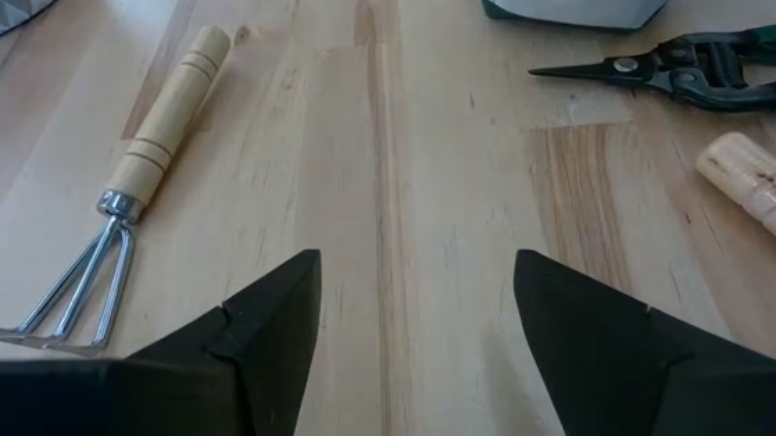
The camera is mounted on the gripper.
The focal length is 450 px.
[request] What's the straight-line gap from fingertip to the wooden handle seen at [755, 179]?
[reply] Distance is 11 centimeters.
